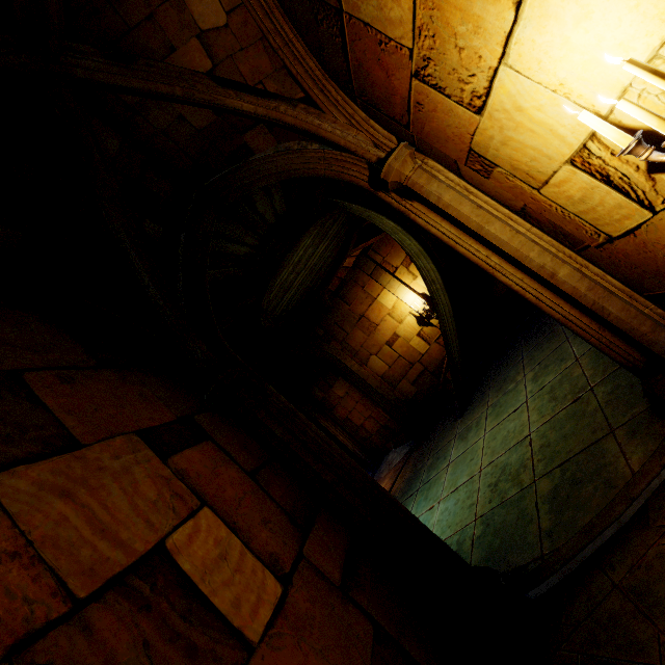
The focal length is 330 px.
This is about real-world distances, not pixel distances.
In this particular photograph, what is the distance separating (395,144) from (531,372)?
5684mm

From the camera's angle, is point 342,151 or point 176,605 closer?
point 176,605

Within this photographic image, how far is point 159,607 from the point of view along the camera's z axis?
5.10 ft

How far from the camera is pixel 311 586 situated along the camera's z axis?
229cm

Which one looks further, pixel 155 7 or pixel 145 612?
pixel 155 7

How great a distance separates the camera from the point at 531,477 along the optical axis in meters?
4.42

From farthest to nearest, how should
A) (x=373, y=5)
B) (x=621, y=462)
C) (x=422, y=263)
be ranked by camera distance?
(x=422, y=263) → (x=621, y=462) → (x=373, y=5)

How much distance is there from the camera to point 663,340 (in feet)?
9.23

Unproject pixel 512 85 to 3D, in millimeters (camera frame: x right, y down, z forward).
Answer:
(1091, -1493, 2012)

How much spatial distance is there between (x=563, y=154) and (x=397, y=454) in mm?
11646

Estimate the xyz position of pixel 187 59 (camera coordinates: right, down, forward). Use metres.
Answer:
(-1.29, -2.43, 2.96)

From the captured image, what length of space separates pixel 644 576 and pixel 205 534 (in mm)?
3207

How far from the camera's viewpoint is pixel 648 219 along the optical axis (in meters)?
2.16

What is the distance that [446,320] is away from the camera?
8844mm

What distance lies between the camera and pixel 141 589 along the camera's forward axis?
157cm

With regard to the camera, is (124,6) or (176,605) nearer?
(176,605)

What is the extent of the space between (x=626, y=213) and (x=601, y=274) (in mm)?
895

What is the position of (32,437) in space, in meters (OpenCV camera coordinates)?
(-1.66, 0.58, 1.84)

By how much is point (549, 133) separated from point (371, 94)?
1.63 m

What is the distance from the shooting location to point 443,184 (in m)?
3.24

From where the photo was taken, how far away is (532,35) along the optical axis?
1705 millimetres

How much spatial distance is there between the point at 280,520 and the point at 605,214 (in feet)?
11.0

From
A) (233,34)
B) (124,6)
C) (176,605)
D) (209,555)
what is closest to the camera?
(176,605)
